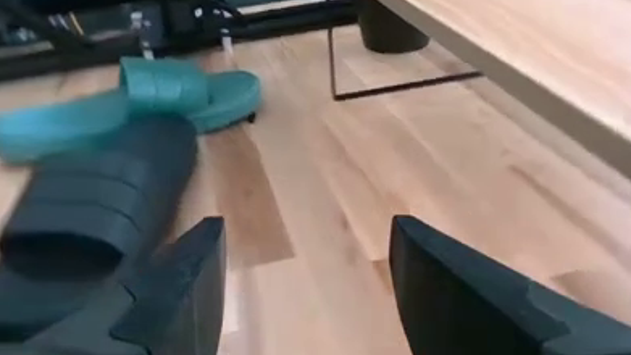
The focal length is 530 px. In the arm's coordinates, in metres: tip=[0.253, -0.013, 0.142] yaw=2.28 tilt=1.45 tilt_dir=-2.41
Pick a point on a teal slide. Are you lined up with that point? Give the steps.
Teal slide: pixel (167, 87)
Spot straight below the gripper: below the image
Offset right in the image: about -0.115 m
Offset up in the image: about 0.365 m
Image right, in the arm's axes = (cos(yaw), sin(yaw)) = (cos(2.28), sin(2.28)) = (-0.651, 0.759)
Image up, in the arm's axes = (-sin(yaw), cos(yaw)) = (-0.759, -0.651)
Move = offset right * image right + offset up * image up = -0.115 * (-0.651, 0.759) + 0.365 * (-0.759, -0.651) = (-0.202, -0.325) m
Goal = tip + move = (0.253, -0.013) + (-0.202, -0.325) = (0.051, -0.338) m
Length of the move = sqrt((-0.202)^2 + (-0.325)^2) = 0.383 m
Lined up (within 0.02 m)? 0.383 >= 0.02, so no
